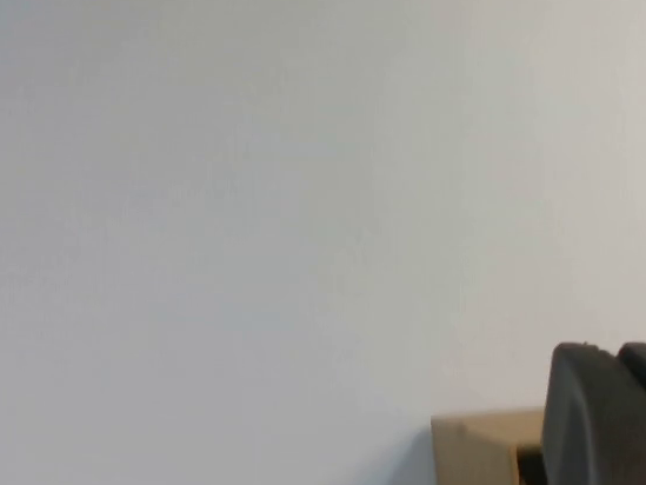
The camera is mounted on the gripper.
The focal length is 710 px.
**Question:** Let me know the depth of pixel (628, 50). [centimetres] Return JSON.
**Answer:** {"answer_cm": 43.7}

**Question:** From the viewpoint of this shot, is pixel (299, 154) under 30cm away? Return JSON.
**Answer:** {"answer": false}

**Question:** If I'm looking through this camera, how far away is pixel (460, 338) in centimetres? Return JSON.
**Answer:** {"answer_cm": 38.1}

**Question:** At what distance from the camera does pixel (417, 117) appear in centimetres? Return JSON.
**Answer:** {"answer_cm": 41.9}

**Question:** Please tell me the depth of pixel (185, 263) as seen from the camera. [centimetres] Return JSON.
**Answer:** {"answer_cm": 39.1}

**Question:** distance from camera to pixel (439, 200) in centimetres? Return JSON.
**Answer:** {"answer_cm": 40.4}

